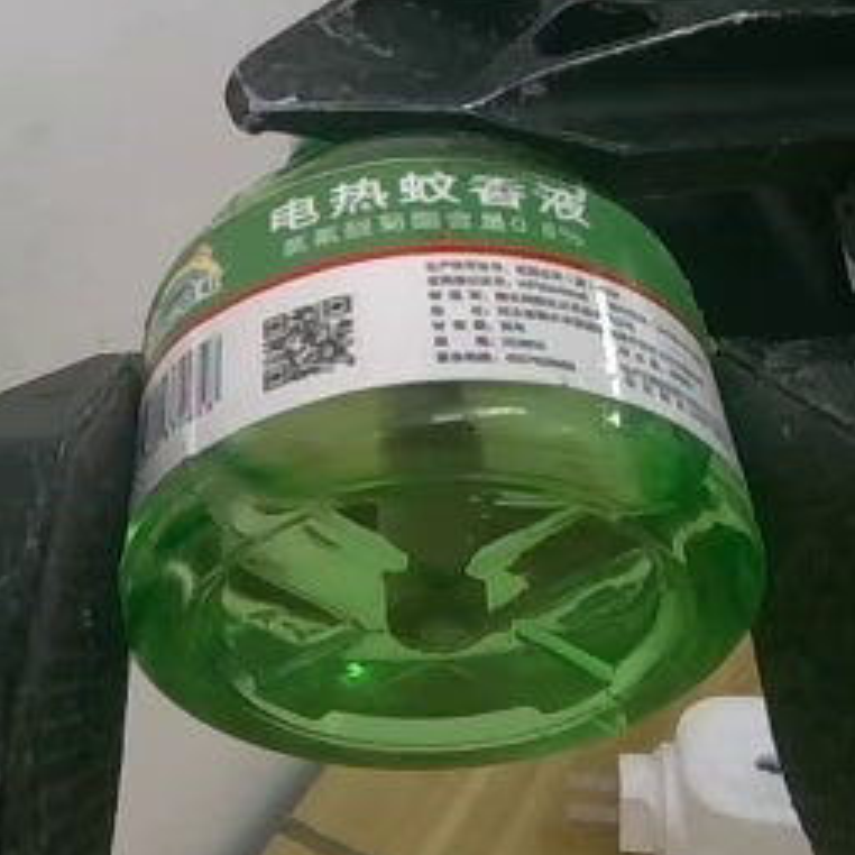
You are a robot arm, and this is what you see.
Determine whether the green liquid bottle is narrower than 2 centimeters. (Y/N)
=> N
